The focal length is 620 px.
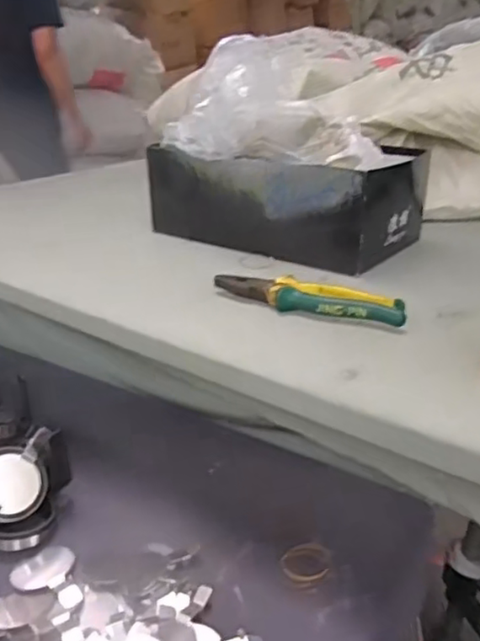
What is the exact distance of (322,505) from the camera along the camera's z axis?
616 mm

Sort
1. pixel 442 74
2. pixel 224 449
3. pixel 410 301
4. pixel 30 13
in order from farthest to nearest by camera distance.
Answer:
1. pixel 30 13
2. pixel 442 74
3. pixel 224 449
4. pixel 410 301

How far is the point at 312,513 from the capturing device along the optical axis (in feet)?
2.00

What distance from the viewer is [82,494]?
0.65 metres

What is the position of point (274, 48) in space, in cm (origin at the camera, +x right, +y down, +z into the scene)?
(6.4, -49.9, 117.1)

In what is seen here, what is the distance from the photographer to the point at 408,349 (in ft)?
1.75

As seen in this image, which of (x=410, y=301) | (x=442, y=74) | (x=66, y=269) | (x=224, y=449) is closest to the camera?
(x=410, y=301)

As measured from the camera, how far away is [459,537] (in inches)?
34.41

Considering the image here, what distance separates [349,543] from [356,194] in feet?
1.18

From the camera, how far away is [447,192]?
0.92 meters

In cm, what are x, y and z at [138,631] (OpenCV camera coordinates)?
(-8.0, 24.4, 47.1)

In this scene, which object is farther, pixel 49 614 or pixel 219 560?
pixel 219 560

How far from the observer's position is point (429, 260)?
2.489ft

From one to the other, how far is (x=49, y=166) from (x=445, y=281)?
1862mm

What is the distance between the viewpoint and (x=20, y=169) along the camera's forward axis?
2.26 m

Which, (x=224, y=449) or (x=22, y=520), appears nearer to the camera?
(x=22, y=520)

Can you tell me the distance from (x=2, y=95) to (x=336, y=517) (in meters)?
2.01

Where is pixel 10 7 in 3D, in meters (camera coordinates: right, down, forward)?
(-0.701, -0.955, 1.970)

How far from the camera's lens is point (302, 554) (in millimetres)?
559

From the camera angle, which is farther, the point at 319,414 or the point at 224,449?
the point at 224,449

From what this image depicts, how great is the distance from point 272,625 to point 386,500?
18.1 cm

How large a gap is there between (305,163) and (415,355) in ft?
0.93

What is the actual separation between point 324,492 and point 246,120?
1.403ft
